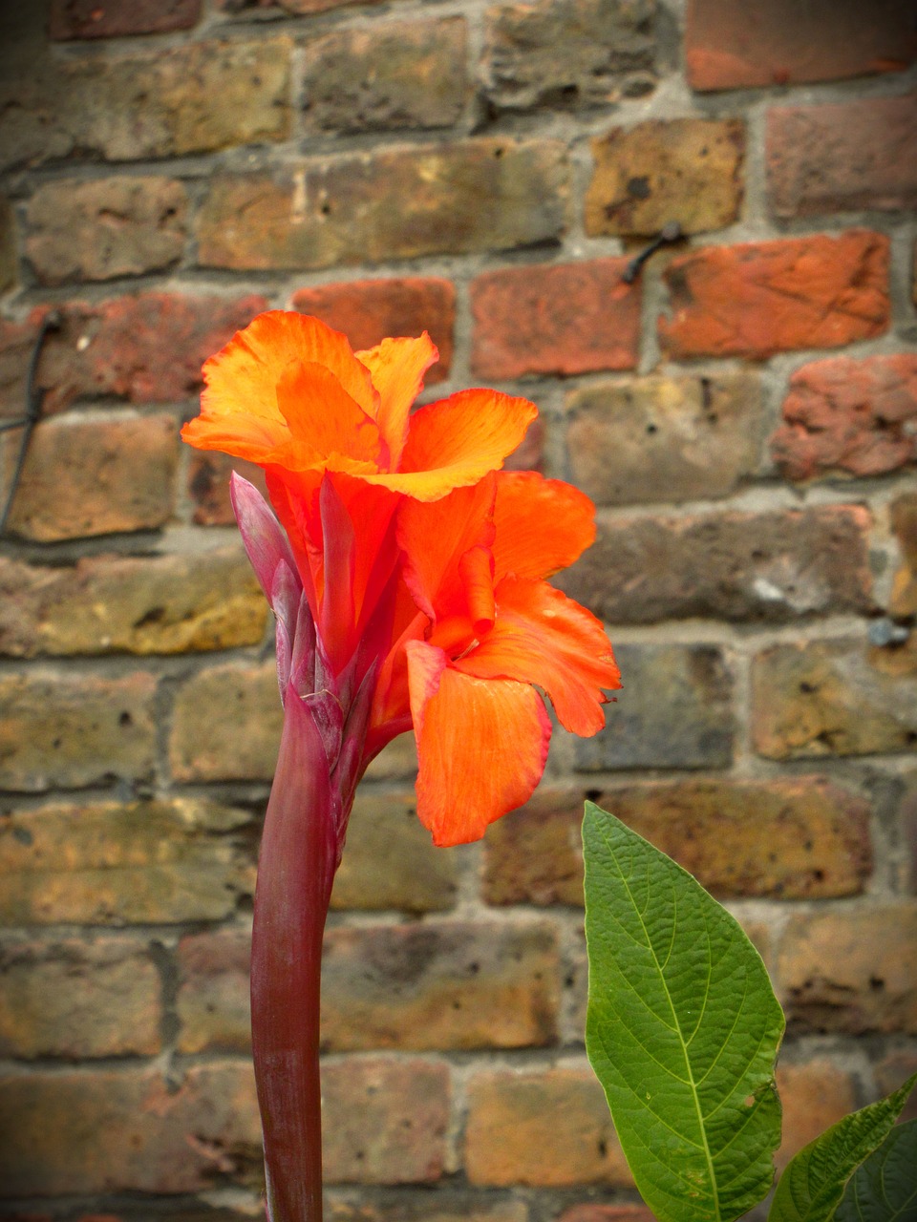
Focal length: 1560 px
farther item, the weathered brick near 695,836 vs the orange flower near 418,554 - The weathered brick
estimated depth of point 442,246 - 41 inches
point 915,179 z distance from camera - 39 inches
